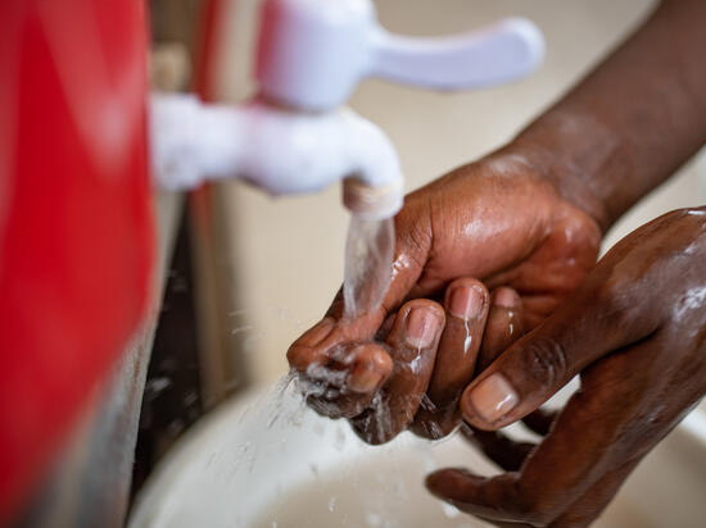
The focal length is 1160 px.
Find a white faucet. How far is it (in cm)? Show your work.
Pixel: (316, 95)
Opposite edges: (154, 156), (532, 26)
Size in the image = sqrt((532 - 154)**2 + (156 - 26)**2) = 400 px
Physical size ~ 13.3 cm
Distance from the camera = focal length * physical size / size in the image = 1160 * 13.3 / 400 = 38.6 cm
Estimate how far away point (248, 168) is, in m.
0.388
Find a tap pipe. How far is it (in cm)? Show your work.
Pixel: (276, 150)
Opposite edges: (153, 130), (399, 171)
Size in the image = sqrt((399 - 153)**2 + (171 - 130)**2) = 249 px
Physical size ~ 8.4 cm
Distance from the camera = focal length * physical size / size in the image = 1160 * 8.4 / 249 = 39.1 cm
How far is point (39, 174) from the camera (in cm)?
32.3
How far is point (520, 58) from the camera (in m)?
0.383
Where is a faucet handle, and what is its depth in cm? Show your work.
Pixel: (360, 46)
Opposite edges: (259, 39), (539, 59)
Size in the image = sqrt((539 - 259)**2 + (59 - 39)**2) = 281 px
Physical size ~ 9.1 cm
Distance from the camera = focal length * physical size / size in the image = 1160 * 9.1 / 281 = 37.6 cm
